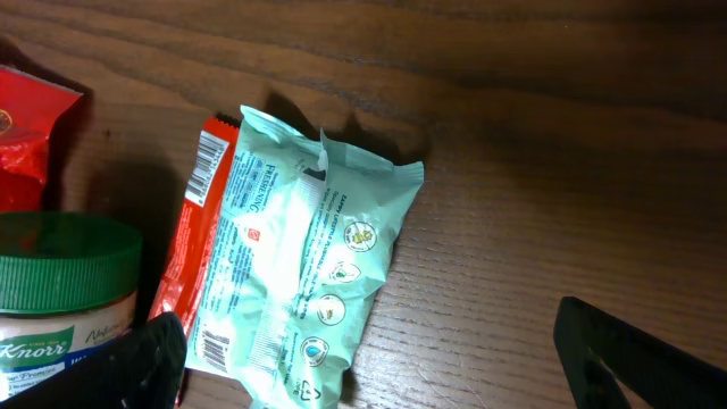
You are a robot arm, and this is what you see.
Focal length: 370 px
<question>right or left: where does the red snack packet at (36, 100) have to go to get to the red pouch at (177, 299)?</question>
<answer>Right</answer>
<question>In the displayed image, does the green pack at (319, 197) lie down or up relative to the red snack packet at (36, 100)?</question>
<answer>Down</answer>
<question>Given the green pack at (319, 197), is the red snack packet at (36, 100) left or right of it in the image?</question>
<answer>Left</answer>
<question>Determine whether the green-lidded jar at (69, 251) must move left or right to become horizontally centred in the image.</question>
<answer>Right</answer>
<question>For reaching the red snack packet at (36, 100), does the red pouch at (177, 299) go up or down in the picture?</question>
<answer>Up</answer>
